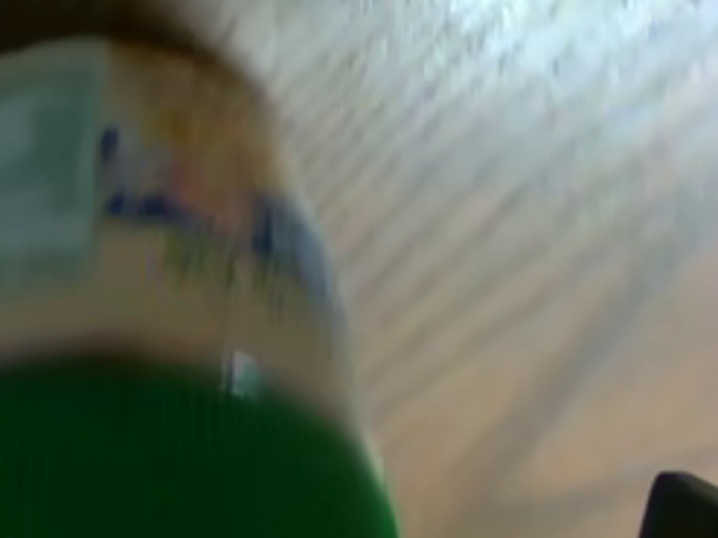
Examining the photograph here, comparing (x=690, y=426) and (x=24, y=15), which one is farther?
(x=690, y=426)

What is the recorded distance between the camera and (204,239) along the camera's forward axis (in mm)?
95

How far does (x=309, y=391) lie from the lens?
0.091m

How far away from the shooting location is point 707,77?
0.499 feet

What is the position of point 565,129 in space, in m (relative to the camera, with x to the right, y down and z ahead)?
(0.030, -0.021, 0.154)

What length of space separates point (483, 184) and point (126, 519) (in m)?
0.100

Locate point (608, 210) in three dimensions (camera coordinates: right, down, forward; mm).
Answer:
(39, -10, 167)

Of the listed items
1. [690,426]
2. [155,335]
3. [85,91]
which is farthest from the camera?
[690,426]

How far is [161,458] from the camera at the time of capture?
0.076 metres

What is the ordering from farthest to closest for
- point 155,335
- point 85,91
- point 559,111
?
point 559,111 → point 85,91 → point 155,335

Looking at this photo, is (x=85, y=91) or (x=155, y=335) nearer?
(x=155, y=335)

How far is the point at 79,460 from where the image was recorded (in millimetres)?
74

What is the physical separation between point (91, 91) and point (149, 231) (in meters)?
0.025

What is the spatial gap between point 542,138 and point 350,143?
0.030 metres

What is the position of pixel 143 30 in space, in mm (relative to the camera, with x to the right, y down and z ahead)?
(-30, -33, 127)

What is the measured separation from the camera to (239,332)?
89 millimetres

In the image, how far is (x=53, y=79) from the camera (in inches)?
4.30

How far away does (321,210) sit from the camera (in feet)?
0.509

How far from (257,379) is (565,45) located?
3.15 inches

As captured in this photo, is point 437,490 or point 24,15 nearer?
point 24,15

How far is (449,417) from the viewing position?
7.79 inches
